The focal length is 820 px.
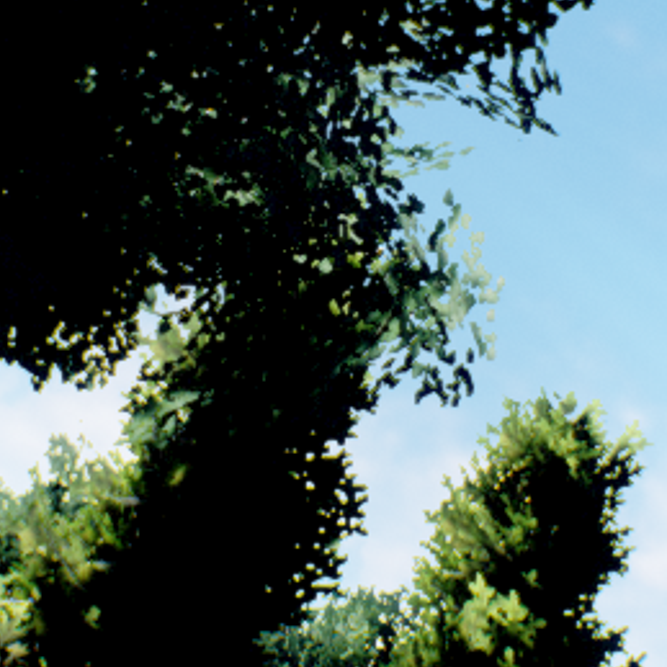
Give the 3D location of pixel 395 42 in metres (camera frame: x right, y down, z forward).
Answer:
(0.87, -4.05, 10.99)

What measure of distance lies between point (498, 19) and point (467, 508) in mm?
23798

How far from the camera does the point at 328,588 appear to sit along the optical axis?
67.3ft

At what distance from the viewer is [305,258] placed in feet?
67.6

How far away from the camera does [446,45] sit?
9908 mm

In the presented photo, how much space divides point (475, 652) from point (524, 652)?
5.27 ft

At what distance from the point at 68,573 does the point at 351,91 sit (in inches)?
469

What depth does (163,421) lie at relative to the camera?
68.4 ft

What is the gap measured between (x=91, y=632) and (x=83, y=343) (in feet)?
18.4

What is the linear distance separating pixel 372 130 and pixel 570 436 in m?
24.7

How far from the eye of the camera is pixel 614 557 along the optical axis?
102 feet

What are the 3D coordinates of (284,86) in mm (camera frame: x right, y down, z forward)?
(-1046, -5329, 17103)

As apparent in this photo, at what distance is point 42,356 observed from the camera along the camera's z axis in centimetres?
1774

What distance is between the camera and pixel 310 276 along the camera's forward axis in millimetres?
18619

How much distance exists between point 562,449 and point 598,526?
297 cm

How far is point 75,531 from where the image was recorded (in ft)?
65.9

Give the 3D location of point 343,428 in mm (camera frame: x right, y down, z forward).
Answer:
(259, 2310, 21605)

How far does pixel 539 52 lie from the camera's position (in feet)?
41.0
